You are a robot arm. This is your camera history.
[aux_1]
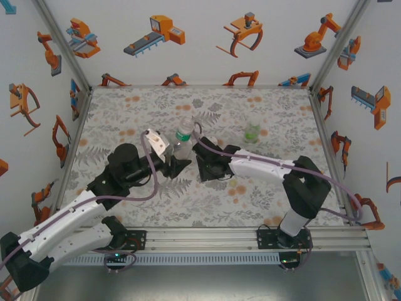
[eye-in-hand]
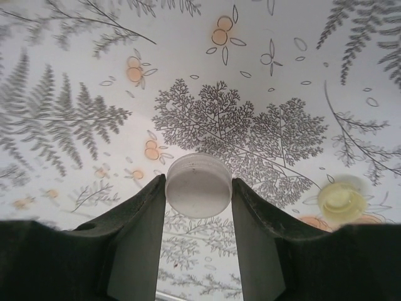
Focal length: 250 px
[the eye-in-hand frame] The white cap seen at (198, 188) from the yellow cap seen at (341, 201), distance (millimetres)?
114 millimeters
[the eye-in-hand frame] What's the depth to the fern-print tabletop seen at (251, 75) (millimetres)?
157 millimeters
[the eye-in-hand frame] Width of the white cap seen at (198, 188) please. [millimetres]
37 millimeters
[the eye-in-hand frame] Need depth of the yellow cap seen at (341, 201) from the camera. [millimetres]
179 millimeters
